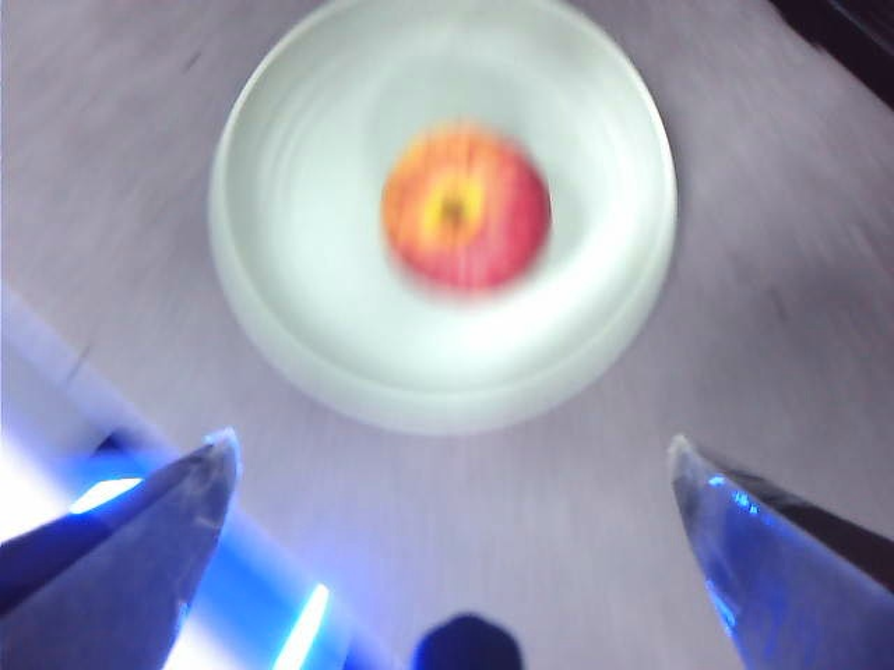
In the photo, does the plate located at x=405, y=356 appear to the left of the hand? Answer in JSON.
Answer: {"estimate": true}
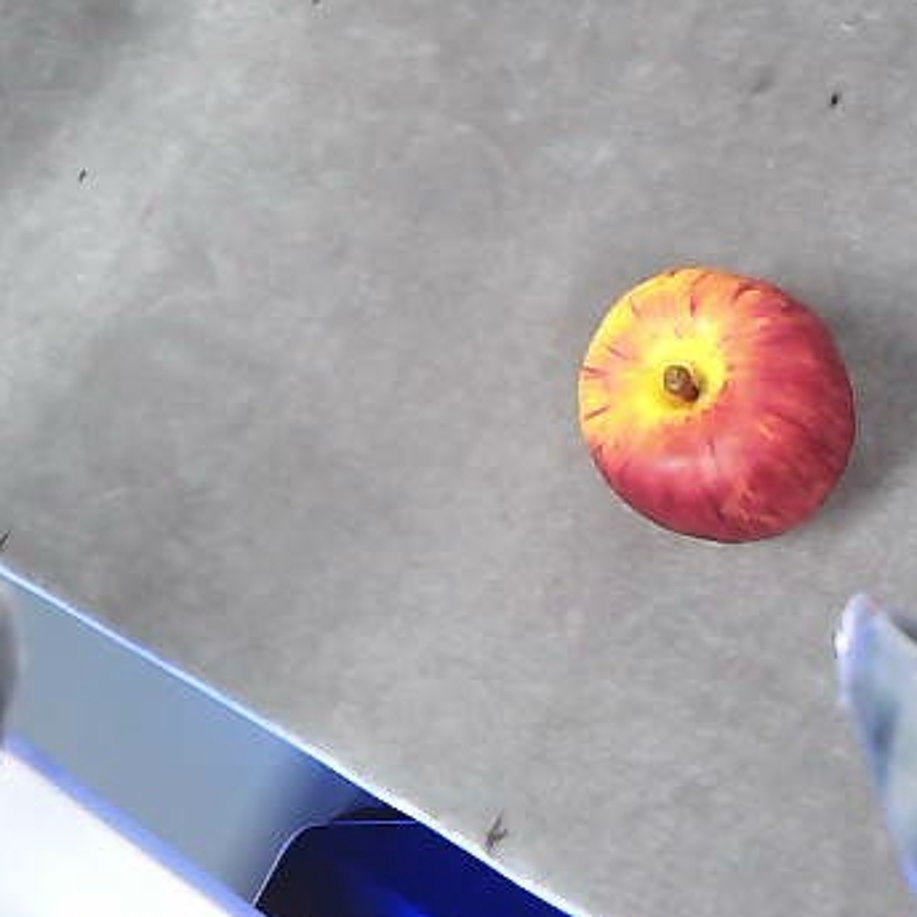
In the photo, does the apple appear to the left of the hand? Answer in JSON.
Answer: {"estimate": false}
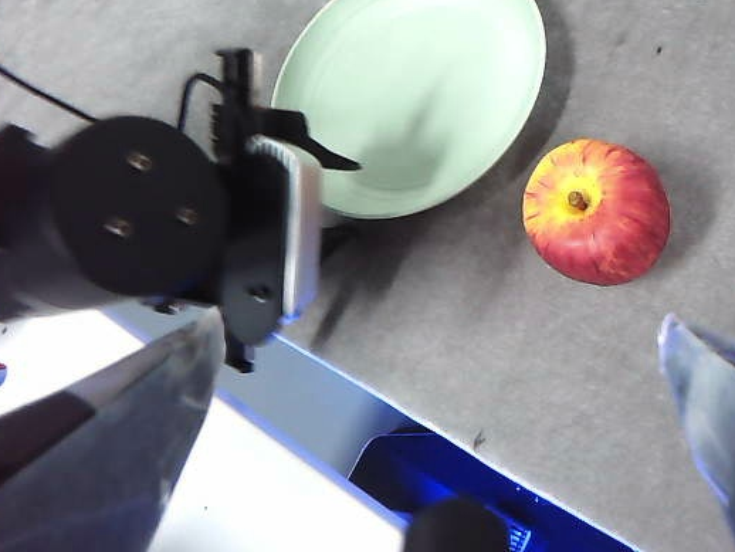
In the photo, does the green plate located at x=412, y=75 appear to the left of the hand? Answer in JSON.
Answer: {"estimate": true}
